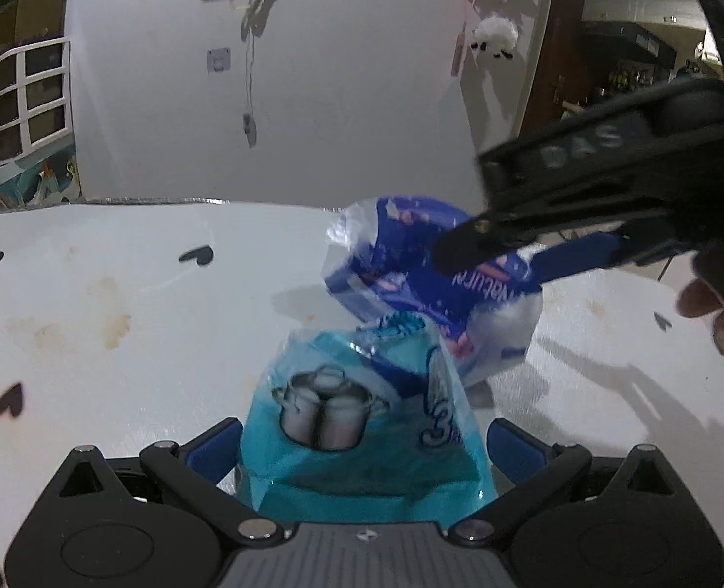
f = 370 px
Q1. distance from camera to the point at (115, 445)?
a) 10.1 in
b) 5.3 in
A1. b

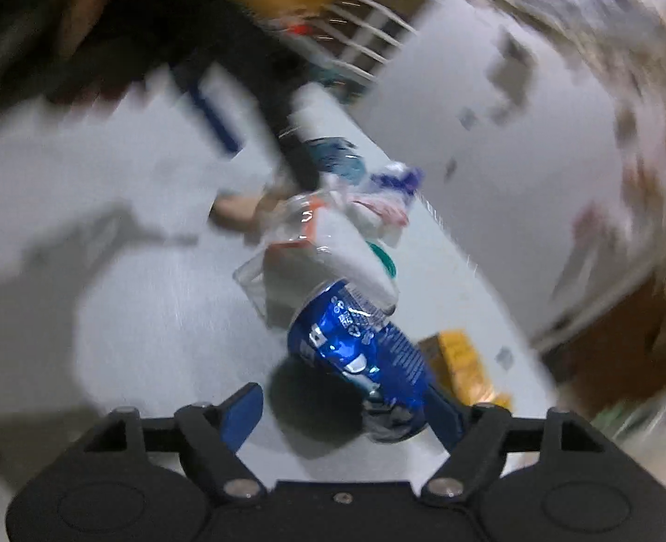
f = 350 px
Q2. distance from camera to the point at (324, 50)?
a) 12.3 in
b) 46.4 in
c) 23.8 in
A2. b

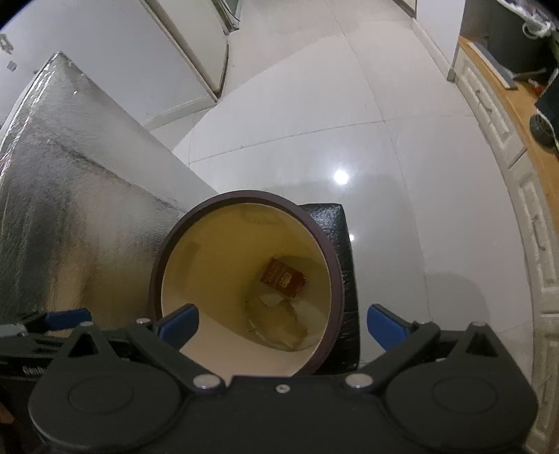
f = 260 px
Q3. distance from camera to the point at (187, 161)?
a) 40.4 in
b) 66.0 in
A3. a

